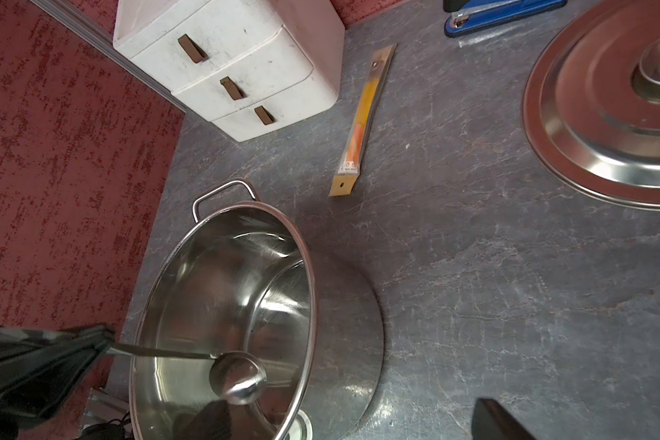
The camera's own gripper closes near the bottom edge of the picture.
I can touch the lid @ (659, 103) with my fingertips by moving 0.307 m right, 0.066 m up and 0.273 m forward.
